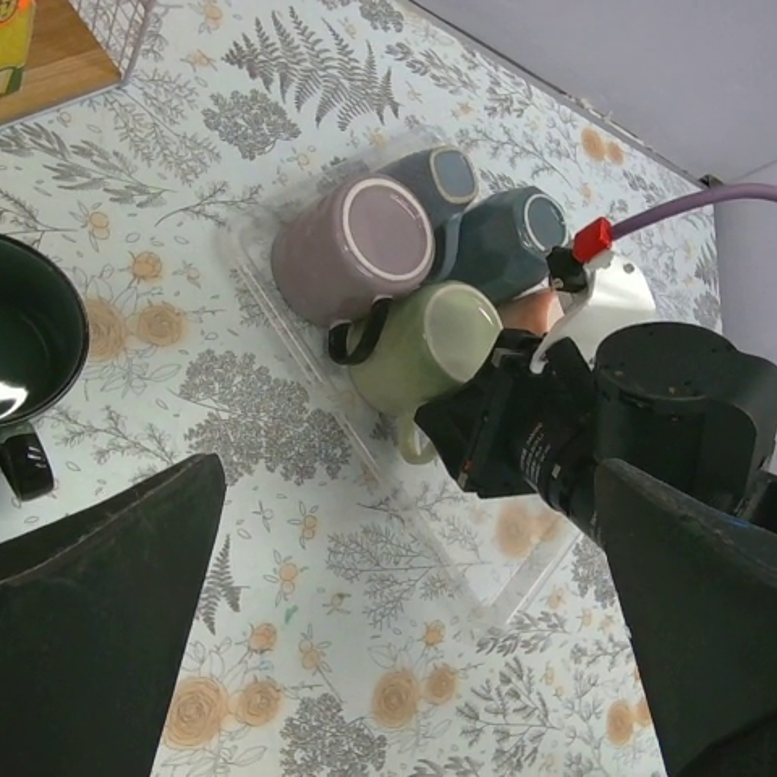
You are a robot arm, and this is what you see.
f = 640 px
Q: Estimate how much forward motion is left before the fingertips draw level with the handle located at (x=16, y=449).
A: Approximately 7.9 cm.
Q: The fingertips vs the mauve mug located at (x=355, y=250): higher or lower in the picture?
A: Lower.
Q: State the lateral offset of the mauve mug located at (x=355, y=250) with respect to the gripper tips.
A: Left: 3.6 cm.
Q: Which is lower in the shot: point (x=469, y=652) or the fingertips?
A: Point (x=469, y=652).
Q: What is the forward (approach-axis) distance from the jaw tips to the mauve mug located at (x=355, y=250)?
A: Approximately 24.1 cm.
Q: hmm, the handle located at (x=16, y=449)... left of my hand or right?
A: Left.
